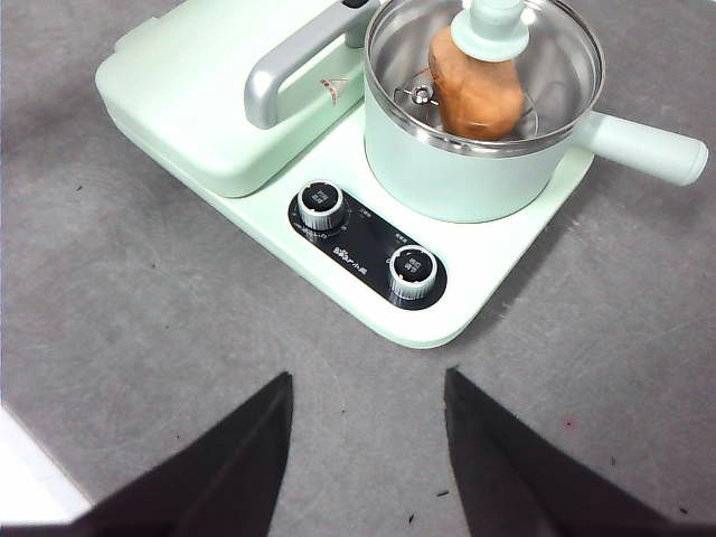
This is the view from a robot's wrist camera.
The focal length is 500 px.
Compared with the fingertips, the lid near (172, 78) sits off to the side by 15.1 centimetres left.
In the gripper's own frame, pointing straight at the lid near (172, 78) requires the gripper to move up.
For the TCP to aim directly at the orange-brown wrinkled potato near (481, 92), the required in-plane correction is 7.5 centimetres right and 5.9 centimetres up.
